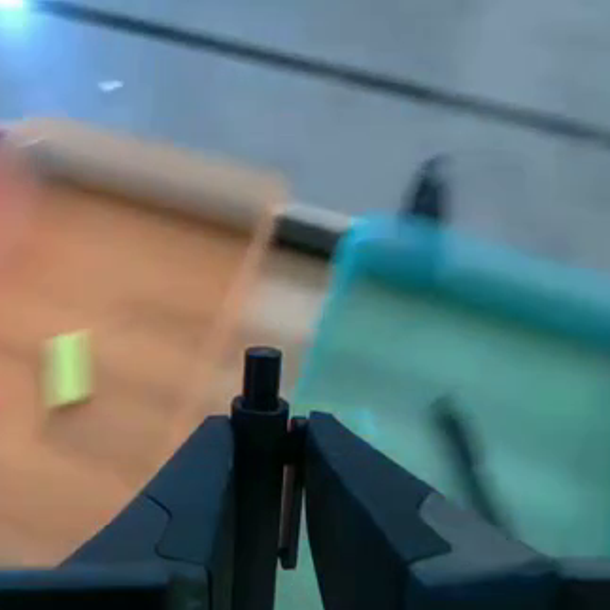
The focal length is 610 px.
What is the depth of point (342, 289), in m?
0.402
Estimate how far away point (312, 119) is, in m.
1.743
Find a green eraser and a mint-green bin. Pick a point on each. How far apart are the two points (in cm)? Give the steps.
Green eraser: pixel (67, 348), depth ≈ 38.7 cm
Mint-green bin: pixel (488, 327), depth ≈ 39.7 cm
Offset in the image plane ≈ 27.1 cm
Depth offset = 39.7 - 38.7 = 1.0 cm
Straight-line distance = √(offset in the image plane² + depth offset²) = √(27.1² + 1.0²) = 27.1 cm
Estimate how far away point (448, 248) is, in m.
0.366
